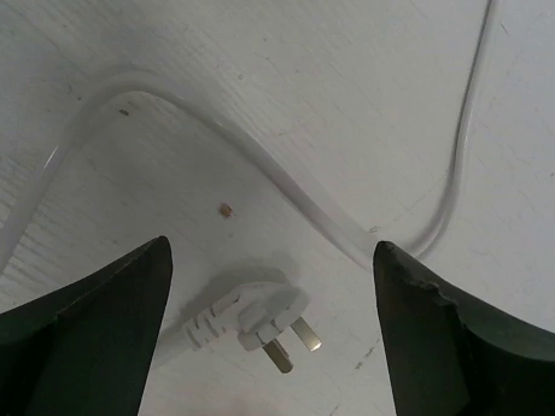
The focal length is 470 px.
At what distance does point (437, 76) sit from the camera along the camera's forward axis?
21.6cm

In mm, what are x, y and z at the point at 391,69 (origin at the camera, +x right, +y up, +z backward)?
(51, 62, -208)

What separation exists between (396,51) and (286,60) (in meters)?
0.052

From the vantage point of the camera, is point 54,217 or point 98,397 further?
point 54,217

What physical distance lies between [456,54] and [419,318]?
162 mm

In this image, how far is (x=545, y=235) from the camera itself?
0.268 m

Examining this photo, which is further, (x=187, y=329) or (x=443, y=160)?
(x=443, y=160)

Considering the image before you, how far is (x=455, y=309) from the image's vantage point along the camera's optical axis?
0.290 feet

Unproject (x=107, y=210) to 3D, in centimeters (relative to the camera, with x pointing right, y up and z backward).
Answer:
(-6.6, -0.1, -18.5)

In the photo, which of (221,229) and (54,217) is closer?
(54,217)

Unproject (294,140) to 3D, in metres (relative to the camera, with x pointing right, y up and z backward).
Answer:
(0.008, 0.029, -0.202)

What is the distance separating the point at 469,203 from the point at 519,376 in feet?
0.664

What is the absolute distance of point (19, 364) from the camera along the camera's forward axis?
6.9cm

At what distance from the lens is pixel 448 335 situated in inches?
3.13

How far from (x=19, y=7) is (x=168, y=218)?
0.090m

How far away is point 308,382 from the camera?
23.9cm

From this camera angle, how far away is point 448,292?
99 mm

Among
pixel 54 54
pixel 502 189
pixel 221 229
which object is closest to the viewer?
pixel 54 54

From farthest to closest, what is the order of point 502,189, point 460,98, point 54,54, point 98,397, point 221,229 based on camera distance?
point 502,189
point 460,98
point 221,229
point 54,54
point 98,397

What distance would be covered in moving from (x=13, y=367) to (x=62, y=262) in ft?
0.412

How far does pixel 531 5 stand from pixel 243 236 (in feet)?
0.587

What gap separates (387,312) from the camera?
0.128 metres

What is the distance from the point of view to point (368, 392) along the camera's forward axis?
25.4 cm
